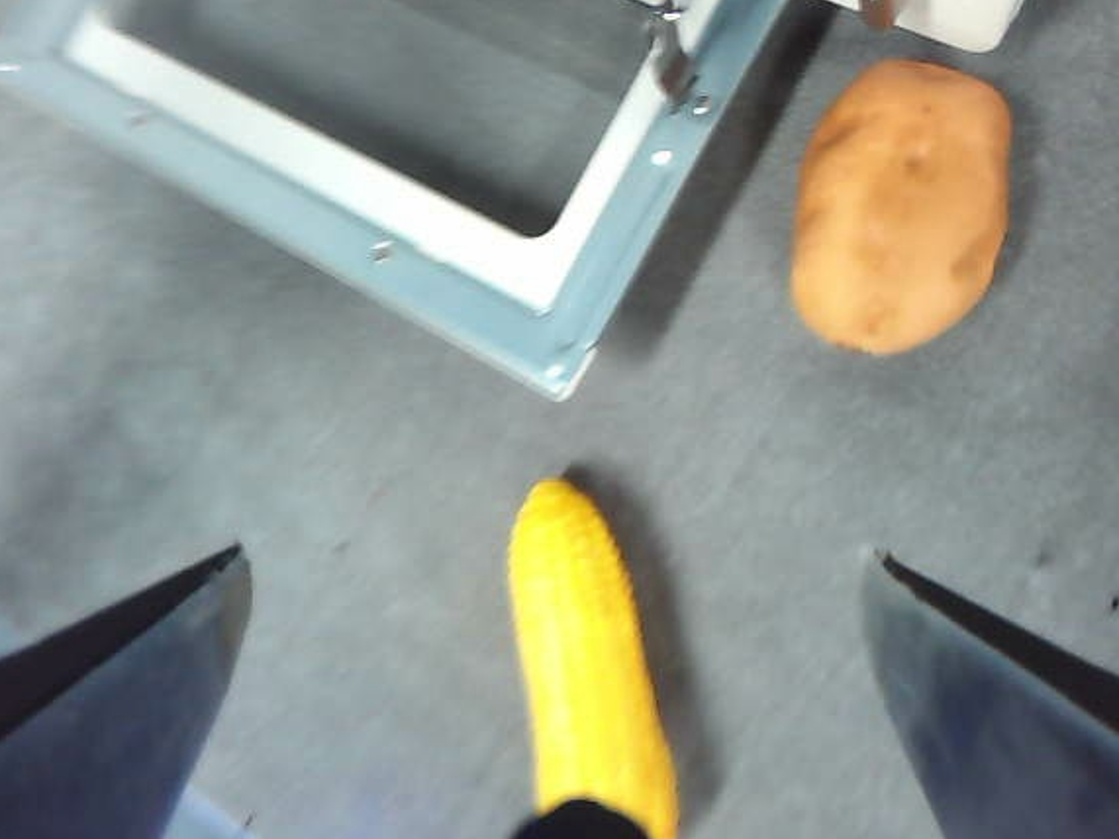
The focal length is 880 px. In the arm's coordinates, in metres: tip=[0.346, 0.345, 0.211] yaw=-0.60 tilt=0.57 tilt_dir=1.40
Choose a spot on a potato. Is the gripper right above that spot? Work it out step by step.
Potato: pixel (900, 224)
Spot straight below the gripper: (706, 544)
Error right in the picture: about 0.064 m
Error up in the picture: about 0.094 m
Picture right, in the arm's axes = (cos(yaw), sin(yaw)) = (cos(-0.60), sin(-0.60)) = (0.825, -0.565)
Picture up, in the arm's axes = (-sin(yaw), cos(yaw)) = (0.565, 0.825)
Move = error right * picture right + error up * picture up = 0.064 * (0.825, -0.565) + 0.094 * (0.565, 0.825) = (0.106, 0.041) m
Target = tip + move = (0.346, 0.345) + (0.106, 0.041) = (0.452, 0.386) m
Length of the move = sqrt(0.106^2 + 0.041^2) = 0.114 m
Lined up (within 0.02 m)? 0.114 >= 0.02, so no
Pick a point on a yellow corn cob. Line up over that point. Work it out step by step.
Yellow corn cob: pixel (600, 745)
Spot straight below the gripper: (706, 544)
Error right in the picture: about -0.031 m
Error up in the picture: about -0.063 m
Picture right, in the arm's axes = (cos(yaw), sin(yaw)) = (cos(-0.60), sin(-0.60)) = (0.825, -0.565)
Picture up, in the arm's axes = (-sin(yaw), cos(yaw)) = (0.565, 0.825)
Move = error right * picture right + error up * picture up = -0.031 * (0.825, -0.565) + (-0.063) * (0.565, 0.825) = (-0.061, -0.034) m
Target = tip + move = (0.346, 0.345) + (-0.061, -0.034) = (0.285, 0.311) m
Length of the move = sqrt((-0.061)^2 + (-0.034)^2) = 0.070 m
Lined up already (within 0.02 m)? 0.070 >= 0.02, so no
